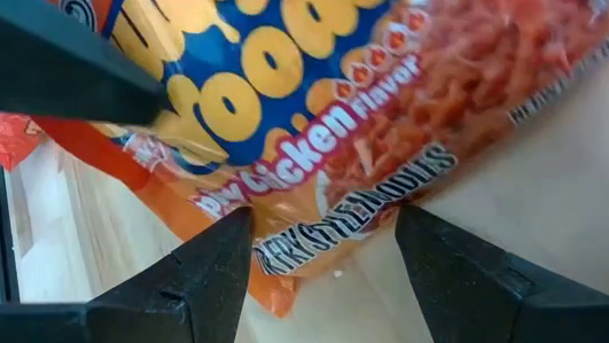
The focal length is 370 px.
Query: distance camera point (477, 286)
A rough figure will do.
Result: 70 mm.
Query: How much distance separates the camera from point (254, 217)? A rough figure will do.
Result: 105 mm.
Query: Estimate the camera's range to point (96, 59). A rough figure will do.
Result: 70 mm.
Query: What distance is point (211, 313) from the camera at? A rough figure will do.
Result: 71 mm.
